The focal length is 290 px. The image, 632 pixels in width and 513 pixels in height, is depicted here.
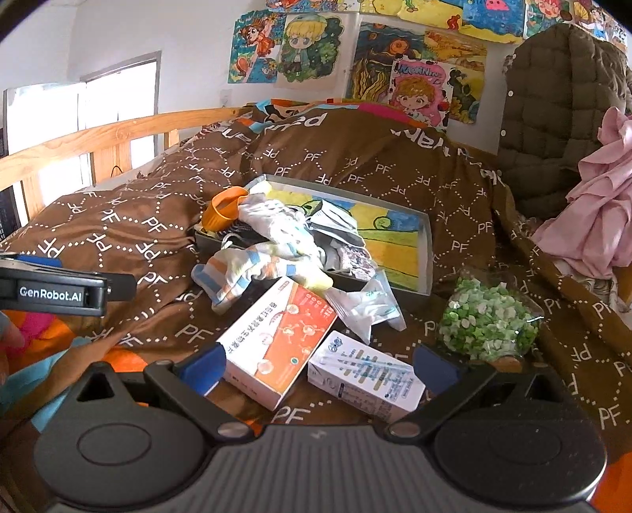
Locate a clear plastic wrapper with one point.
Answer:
[367,308]

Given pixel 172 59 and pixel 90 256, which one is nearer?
pixel 90 256

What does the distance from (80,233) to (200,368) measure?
34.3 centimetres

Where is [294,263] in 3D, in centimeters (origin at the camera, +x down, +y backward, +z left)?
(-1.3, -33.2, 2.8)

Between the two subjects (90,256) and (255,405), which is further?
(90,256)

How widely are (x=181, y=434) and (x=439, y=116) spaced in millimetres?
1249

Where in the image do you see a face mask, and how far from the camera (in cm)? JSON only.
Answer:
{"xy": [336, 227], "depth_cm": 43.3}

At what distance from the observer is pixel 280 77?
107.0 centimetres

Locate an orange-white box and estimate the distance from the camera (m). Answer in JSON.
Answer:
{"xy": [277, 339], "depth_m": 0.276}

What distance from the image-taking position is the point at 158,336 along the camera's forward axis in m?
0.280

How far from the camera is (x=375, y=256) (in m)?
0.489

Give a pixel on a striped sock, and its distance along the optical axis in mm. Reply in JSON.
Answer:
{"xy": [241, 272], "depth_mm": 317}

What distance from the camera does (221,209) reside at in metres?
0.448

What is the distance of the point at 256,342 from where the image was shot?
0.873ft

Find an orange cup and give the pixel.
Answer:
(222, 208)

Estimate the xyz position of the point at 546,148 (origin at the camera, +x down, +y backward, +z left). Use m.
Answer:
(-0.353, -0.583, -0.638)

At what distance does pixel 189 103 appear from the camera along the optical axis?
123.0 cm

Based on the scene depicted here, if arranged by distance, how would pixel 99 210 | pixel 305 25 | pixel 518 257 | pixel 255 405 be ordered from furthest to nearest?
pixel 305 25
pixel 518 257
pixel 99 210
pixel 255 405

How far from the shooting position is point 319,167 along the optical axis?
64.5 cm

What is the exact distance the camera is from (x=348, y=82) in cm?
101.8

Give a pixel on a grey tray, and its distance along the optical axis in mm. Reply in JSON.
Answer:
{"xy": [428, 252], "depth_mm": 470}

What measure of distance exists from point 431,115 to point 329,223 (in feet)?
2.952

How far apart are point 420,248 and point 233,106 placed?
3.851 ft
